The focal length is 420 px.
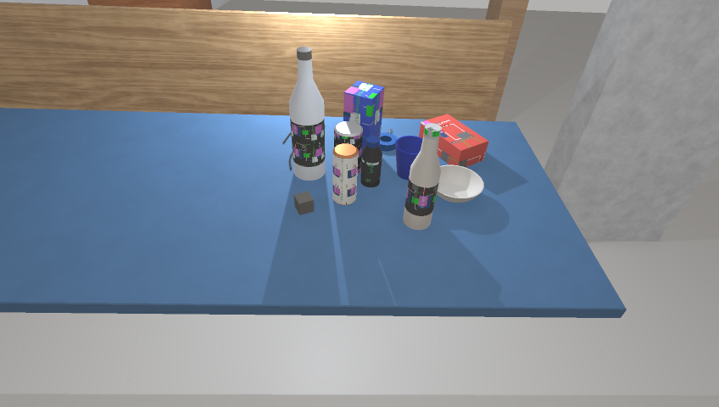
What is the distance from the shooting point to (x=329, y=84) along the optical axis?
1.46 m

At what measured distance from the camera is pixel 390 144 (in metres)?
1.11

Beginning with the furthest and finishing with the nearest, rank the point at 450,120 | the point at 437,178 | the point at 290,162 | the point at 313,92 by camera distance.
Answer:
the point at 450,120
the point at 290,162
the point at 313,92
the point at 437,178

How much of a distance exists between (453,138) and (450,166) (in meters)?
0.09

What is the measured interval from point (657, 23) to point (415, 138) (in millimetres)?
1050

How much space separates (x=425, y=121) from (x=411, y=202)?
352 mm

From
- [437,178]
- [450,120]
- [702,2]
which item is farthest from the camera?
[702,2]

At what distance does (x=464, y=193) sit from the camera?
0.98m

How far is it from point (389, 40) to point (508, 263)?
85.9 centimetres

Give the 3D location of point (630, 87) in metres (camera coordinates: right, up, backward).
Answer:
(1.006, 0.430, -1.561)

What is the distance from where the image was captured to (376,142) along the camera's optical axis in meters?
0.93

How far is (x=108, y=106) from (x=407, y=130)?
1.08m

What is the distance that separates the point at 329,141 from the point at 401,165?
0.803 feet

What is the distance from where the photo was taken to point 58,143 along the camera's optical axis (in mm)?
1083

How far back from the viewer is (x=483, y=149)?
1071 mm

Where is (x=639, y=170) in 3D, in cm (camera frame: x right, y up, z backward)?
(120.9, 14.1, -181.4)

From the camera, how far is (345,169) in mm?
873

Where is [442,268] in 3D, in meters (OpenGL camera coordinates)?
(0.160, -0.125, -0.813)

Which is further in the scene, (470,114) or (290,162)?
(470,114)

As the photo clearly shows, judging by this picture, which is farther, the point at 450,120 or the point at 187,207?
the point at 450,120

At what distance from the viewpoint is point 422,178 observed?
0.80 meters

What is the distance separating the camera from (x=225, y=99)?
1.49m

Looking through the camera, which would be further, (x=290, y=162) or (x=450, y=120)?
(x=450, y=120)
